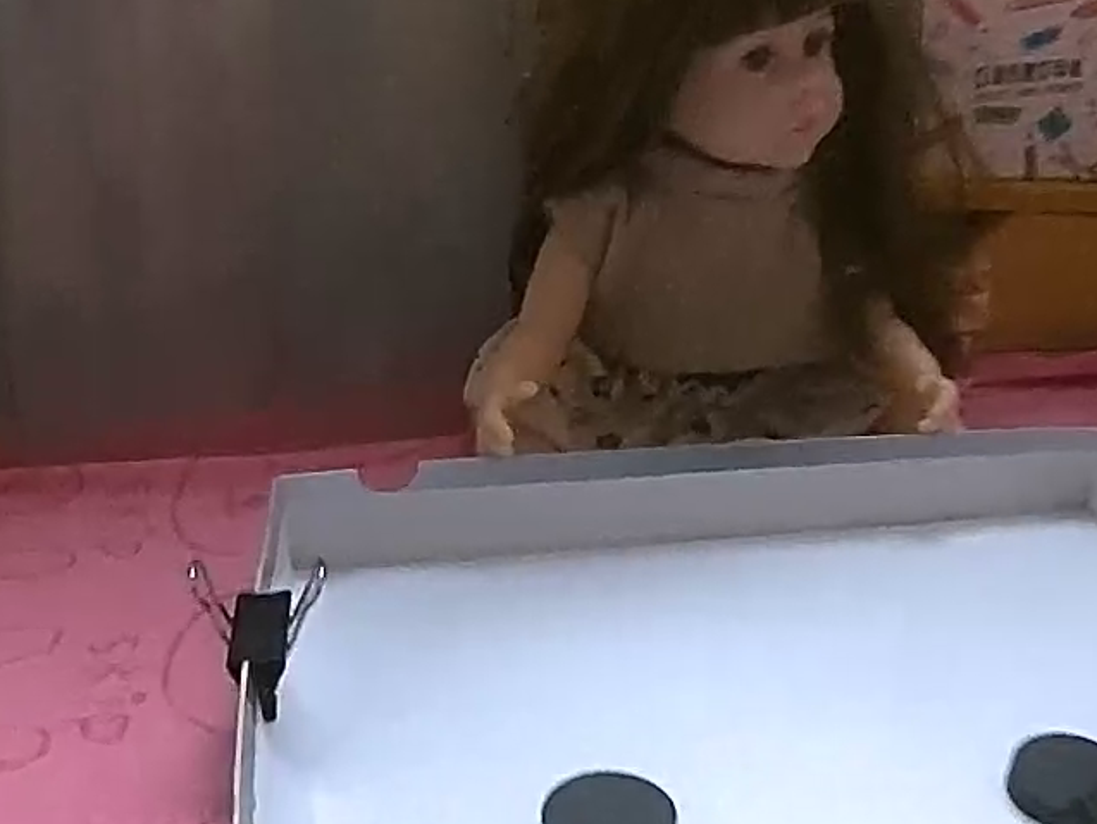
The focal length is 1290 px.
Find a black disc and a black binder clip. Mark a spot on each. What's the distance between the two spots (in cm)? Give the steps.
Black disc: pixel (610, 812), depth ≈ 30.9 cm
Black binder clip: pixel (266, 626), depth ≈ 32.0 cm
Offset in the image plane ≈ 10.2 cm
Depth offset = 32.0 − 30.9 = 1.1 cm
Distance = √(offset in the image plane² + depth offset²) = √(10.2² + 1.1²) = 10.3 cm
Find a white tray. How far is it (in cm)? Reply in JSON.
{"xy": [820, 642], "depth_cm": 39.6}
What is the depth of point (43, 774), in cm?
31.5
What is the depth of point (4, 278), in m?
0.447
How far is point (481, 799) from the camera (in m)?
0.320
